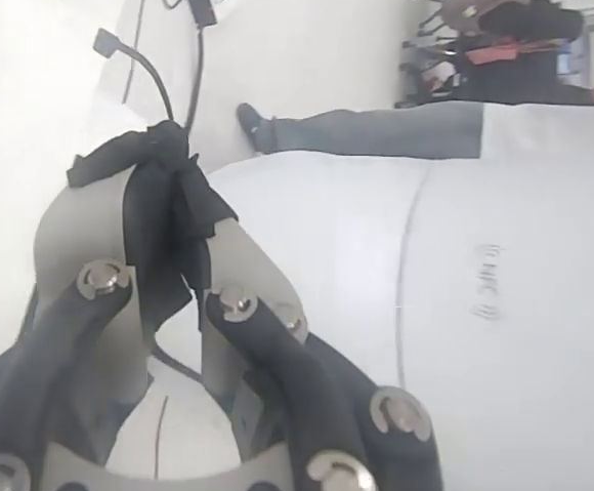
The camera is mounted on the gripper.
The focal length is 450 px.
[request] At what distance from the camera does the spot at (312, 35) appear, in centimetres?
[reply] 226.9 centimetres or so.
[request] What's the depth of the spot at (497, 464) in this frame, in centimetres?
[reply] 26.6 centimetres or so.
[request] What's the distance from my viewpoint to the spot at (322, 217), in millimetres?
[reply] Roughly 311 millimetres.
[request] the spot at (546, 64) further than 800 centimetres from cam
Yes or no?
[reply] no
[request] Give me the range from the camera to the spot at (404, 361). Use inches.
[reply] About 10.7 inches from the camera.
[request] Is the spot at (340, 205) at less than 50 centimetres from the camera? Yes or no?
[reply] yes
